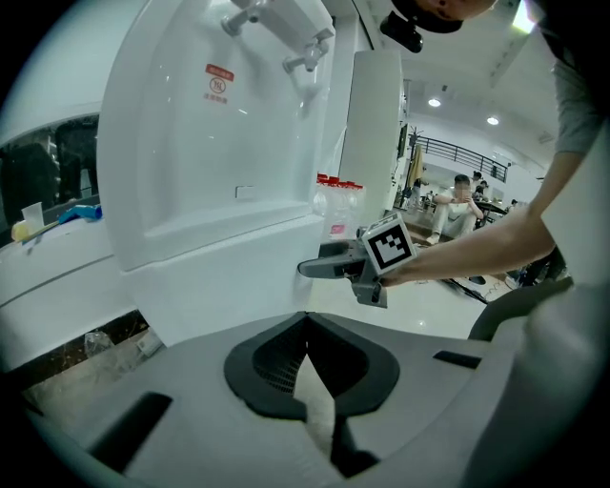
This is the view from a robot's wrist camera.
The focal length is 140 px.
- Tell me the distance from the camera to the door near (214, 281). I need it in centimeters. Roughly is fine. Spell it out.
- fourteen centimetres
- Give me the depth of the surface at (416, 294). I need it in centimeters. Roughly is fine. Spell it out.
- sixty-seven centimetres
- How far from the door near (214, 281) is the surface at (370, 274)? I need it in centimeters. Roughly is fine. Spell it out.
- twenty-two centimetres
